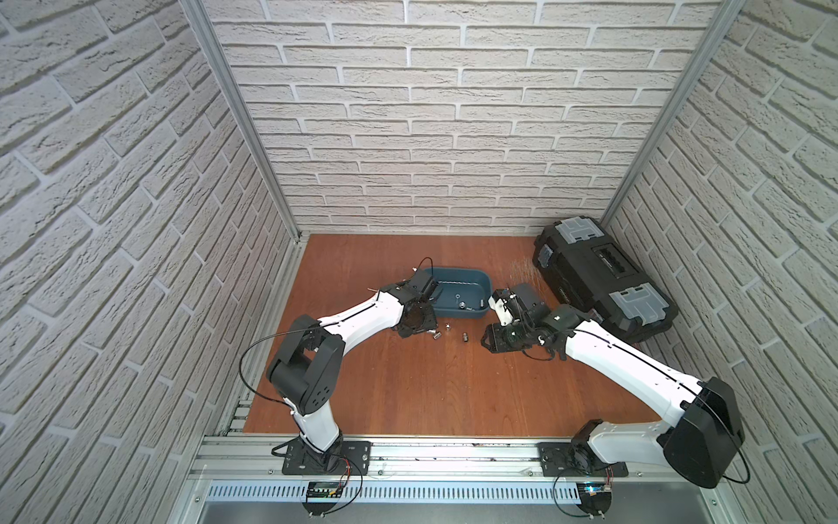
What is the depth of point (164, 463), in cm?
66.3
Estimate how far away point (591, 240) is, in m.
0.974
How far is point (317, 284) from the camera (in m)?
1.089
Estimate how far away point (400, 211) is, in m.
1.190
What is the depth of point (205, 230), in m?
0.763
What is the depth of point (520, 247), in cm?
120.7
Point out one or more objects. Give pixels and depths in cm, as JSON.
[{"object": "black grey toolbox", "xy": [582, 265], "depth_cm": 93.0}]
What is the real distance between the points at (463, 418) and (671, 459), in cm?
46.3
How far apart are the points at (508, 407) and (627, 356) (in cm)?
43.2
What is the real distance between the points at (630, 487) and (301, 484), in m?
0.753
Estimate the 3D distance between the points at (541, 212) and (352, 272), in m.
0.737
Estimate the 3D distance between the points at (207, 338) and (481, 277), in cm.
76.9
